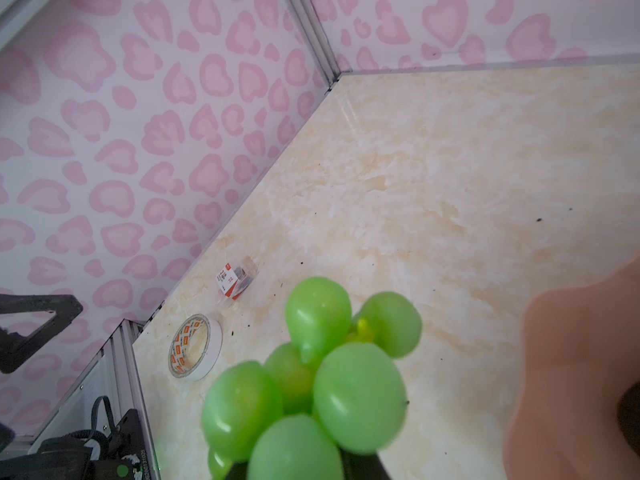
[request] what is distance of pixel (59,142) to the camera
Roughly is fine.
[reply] Somewhere near 0.42 meters.
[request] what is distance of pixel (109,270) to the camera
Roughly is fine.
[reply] Somewhere near 0.53 meters.
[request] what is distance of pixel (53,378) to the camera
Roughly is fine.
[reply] Somewhere near 0.53 meters.
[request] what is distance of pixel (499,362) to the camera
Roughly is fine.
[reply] Somewhere near 0.24 meters.
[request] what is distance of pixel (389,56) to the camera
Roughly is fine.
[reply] Somewhere near 0.55 meters.
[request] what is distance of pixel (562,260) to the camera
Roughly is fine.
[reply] Somewhere near 0.26 meters.
